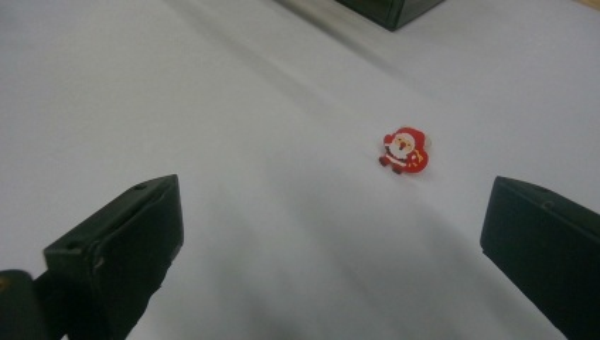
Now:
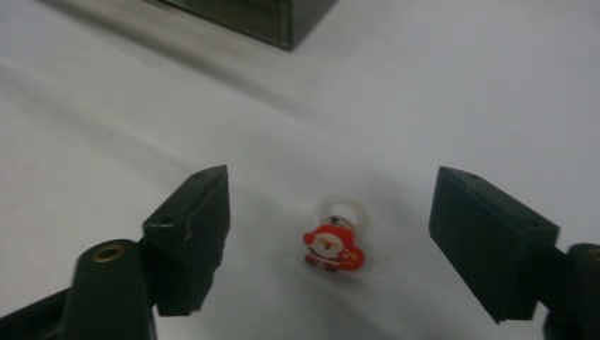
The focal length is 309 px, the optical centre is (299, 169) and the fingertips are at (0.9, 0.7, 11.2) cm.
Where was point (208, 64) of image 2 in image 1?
[327, 26]
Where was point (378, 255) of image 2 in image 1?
[435, 174]
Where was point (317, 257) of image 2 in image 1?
[390, 157]
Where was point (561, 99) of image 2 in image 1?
out of view
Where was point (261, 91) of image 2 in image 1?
[364, 52]
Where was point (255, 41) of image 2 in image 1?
[366, 20]
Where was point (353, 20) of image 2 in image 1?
[448, 22]
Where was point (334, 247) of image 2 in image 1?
[407, 147]
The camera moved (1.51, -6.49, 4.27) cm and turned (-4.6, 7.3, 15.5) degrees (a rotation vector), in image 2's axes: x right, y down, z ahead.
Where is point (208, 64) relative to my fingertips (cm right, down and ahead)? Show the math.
In image 1: (327, 26)
Lens distortion: small
With the camera's turn undone = (327, 26) rotated by (4.6, -7.3, -15.5) degrees = (244, -3)
Parallax in y = -3 - 64 = -67 px
Pixels from centre = -3 - 169 = -172 px
Depth = (focal length * move down - pixels from centre * move ahead) / parallax = (309 * (-6.49) - (-172) * 4.27) / (-67) = (-2005.41 - (-734.44)) / (-67) = -1270.97 / (-67) = 19.0 cm
Right of the camera = (x - centre x) * depth / focal length = (208 - 299) * 19.0 / 309 = -5.6 cm
Down from the camera = (y - centre y) * depth / focal length = (64 - 169) * 19.0 / 309 = -6.5 cm
Offset = (right, down, depth) - fingertips = (-5.6, -6.5, 19.0) - (0.9, 0.7, 11.2) = (-6.5, -7.2, 7.8) cm
Is that point where the fingertips would close? no
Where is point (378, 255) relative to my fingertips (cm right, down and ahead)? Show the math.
In image 1: (435, 174)
Lens distortion: small
With the camera's turn undone = (435, 174) rotated by (4.6, -7.3, -15.5) degrees = (385, 120)
Parallax in y = 120 - 255 = -135 px
Pixels from centre = 120 - 169 = -49 px
Depth = (focal length * move down - pixels from centre * move ahead) / parallax = (309 * (-6.49) - (-49) * 4.27) / (-135) = (-2005.41 - (-209.23)) / (-135) = -1796.18 / (-135) = 13.3 cm
Right of the camera = (x - centre x) * depth / focal length = (378 - 299) * 13.3 / 309 = 3.4 cm
Down from the camera = (y - centre y) * depth / focal length = (255 - 169) * 13.3 / 309 = 3.7 cm
Offset = (right, down, depth) - fingertips = (3.4, 3.7, 13.3) - (0.9, 0.7, 11.2) = (2.5, 3.0, 2.1) cm
Is that point where the fingertips would close? no
